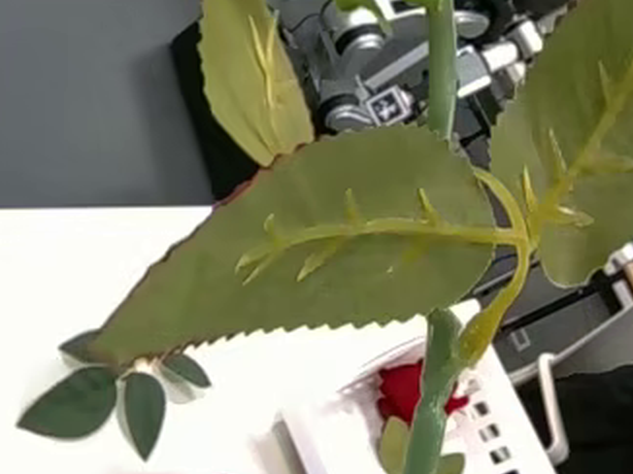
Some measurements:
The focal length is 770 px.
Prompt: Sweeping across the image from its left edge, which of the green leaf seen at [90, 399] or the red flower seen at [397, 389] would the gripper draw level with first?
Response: the green leaf

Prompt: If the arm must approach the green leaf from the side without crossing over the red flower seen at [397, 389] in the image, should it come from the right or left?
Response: left

